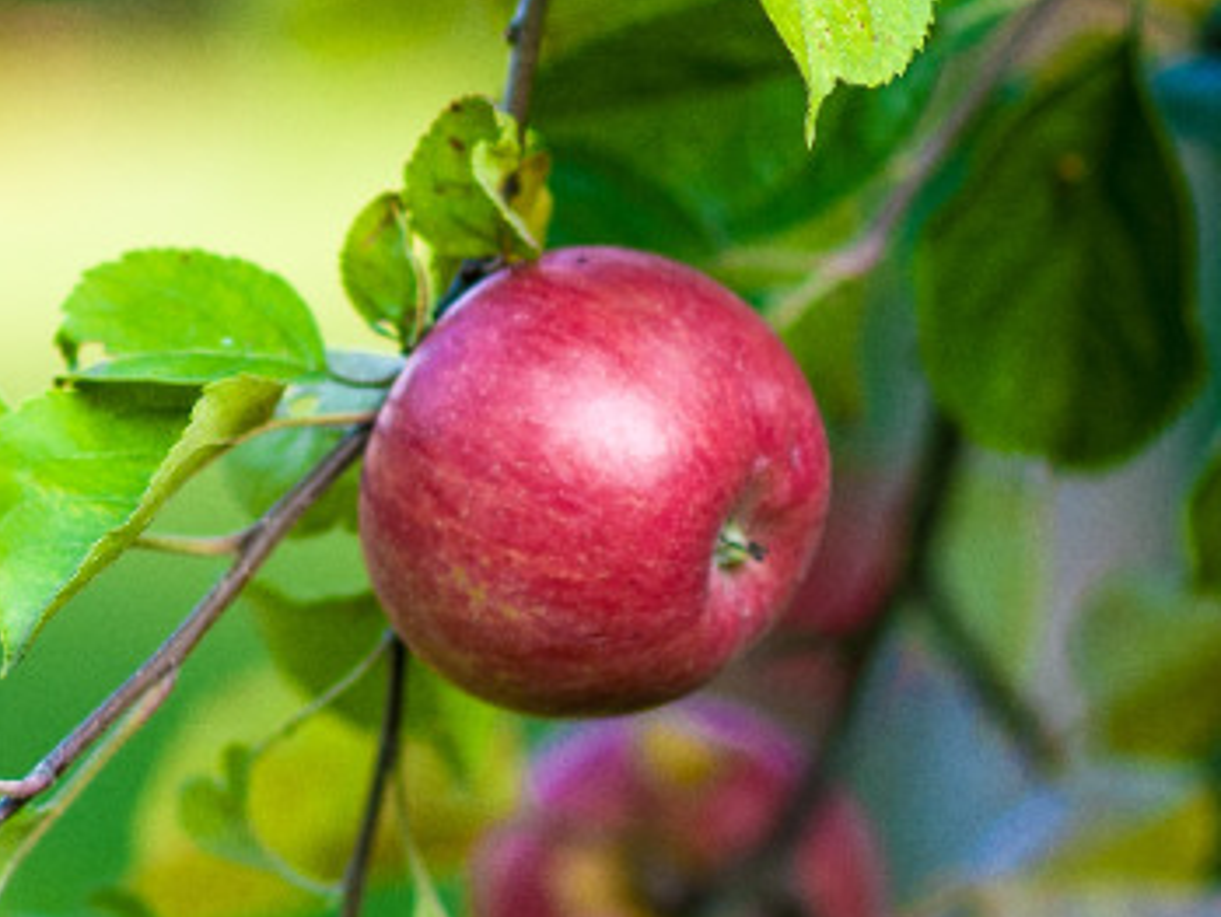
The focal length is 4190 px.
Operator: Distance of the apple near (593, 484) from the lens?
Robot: Roughly 675 millimeters
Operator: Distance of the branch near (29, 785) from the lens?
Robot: Roughly 635 millimeters
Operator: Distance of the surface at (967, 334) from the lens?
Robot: Roughly 836 millimeters
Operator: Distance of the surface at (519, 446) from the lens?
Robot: Roughly 666 millimeters
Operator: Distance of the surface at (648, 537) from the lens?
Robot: Roughly 674 millimeters
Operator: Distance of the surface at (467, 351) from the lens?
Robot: Roughly 678 millimeters
